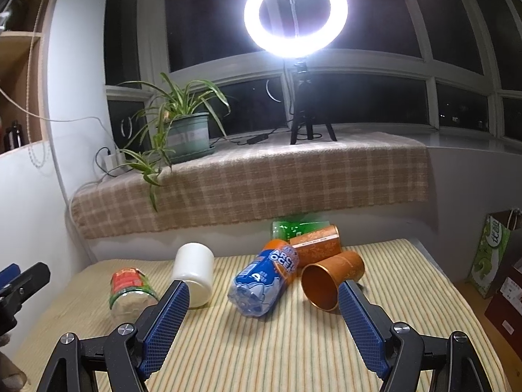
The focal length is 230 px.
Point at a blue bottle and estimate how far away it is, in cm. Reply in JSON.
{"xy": [264, 279], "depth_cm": 30.2}
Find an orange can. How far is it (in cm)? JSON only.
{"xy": [316, 244], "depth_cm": 36.8}
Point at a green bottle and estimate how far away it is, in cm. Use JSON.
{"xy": [297, 228], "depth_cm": 43.4}
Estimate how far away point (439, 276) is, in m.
0.292
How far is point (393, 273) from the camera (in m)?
0.337
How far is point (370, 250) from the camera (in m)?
0.411
